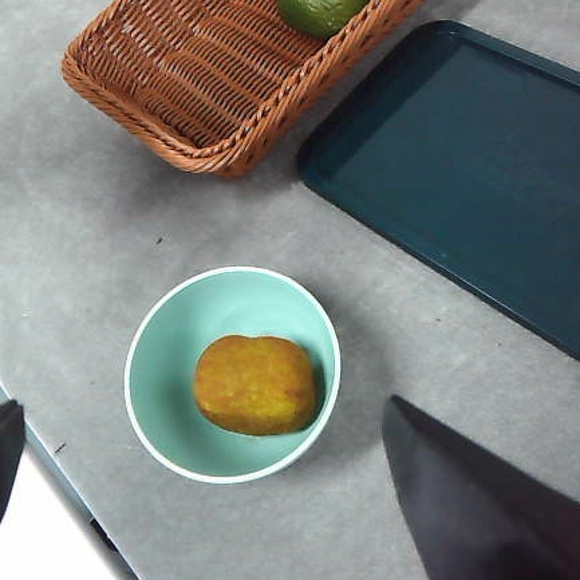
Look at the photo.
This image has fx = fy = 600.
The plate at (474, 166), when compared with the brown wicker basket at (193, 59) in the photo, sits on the right.
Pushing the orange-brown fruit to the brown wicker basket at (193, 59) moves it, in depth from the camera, farther
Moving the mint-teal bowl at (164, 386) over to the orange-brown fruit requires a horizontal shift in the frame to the right.
